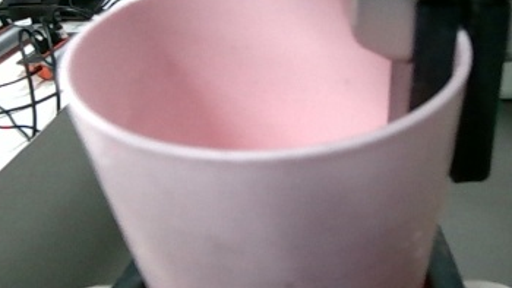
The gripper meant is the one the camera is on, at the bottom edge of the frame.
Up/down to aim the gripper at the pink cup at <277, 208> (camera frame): up
